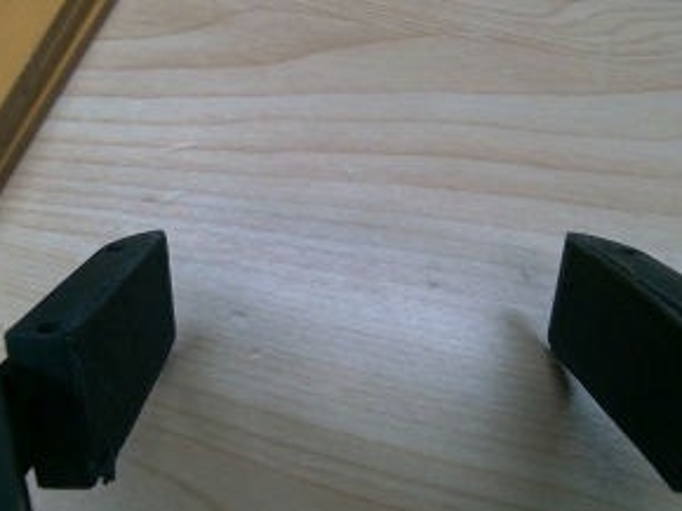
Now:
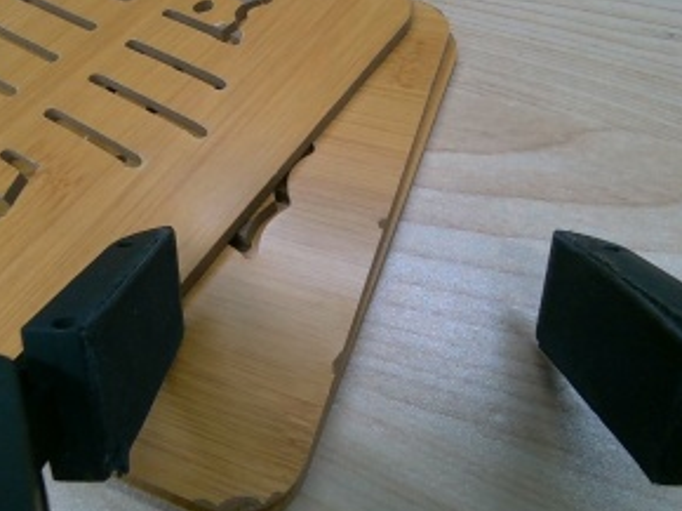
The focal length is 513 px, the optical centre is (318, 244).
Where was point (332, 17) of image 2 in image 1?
out of view
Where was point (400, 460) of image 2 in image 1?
[23, 271]
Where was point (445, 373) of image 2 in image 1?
[74, 203]
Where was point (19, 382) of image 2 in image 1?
on the gripper
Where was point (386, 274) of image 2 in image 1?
[40, 137]
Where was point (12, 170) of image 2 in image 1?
out of view
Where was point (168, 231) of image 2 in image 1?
on the gripper
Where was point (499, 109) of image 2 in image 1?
[165, 3]
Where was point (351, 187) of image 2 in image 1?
[7, 67]
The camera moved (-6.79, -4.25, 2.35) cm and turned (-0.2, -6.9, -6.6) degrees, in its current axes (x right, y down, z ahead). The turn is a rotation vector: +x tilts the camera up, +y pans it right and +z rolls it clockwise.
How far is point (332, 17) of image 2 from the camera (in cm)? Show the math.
Same point in image 1: out of view, so can't triangulate
Depth by eye ~ 14.7 cm
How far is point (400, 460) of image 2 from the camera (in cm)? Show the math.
Same point in image 1: (23, 271)
Lens distortion: small
With the camera's turn undone = (23, 271) rotated by (0.2, 6.9, 6.6) degrees = (99, 239)
Disparity in x = 99 - 400 = -301 px
Pixels from centre = 99 - 318 = -219 px
Depth = (focal length * move right - pixels from centre * move ahead) / disparity = (513 * (-6.79) - (-219) * 2.35) / (-301) = (-3483.27 - (-514.65)) / (-301) = -2968.62 / (-301) = 9.9 cm
